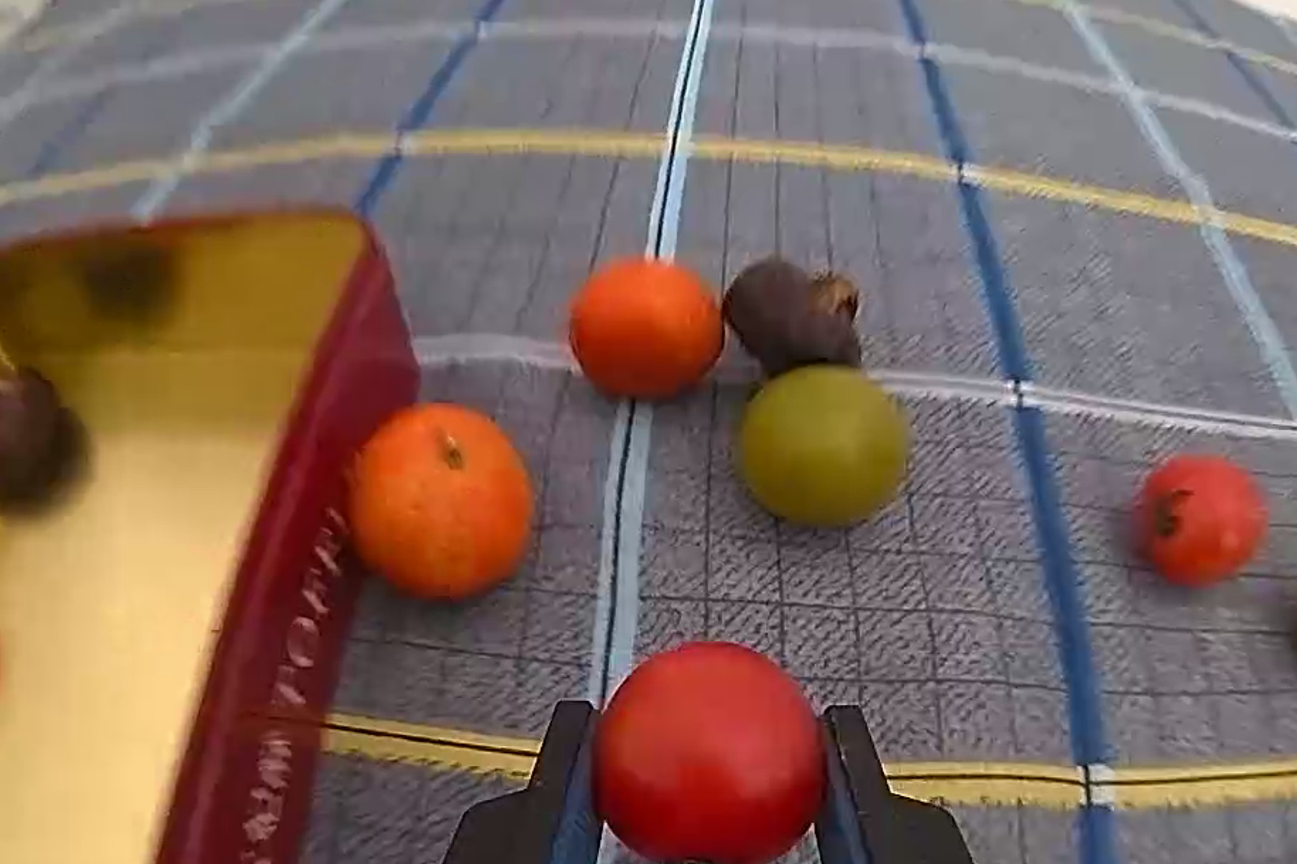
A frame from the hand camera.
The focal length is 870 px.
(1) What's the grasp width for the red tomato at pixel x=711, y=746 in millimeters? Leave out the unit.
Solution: 29
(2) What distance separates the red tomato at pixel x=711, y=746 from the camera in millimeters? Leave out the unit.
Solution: 101
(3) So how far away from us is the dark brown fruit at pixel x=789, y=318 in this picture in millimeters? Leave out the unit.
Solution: 197
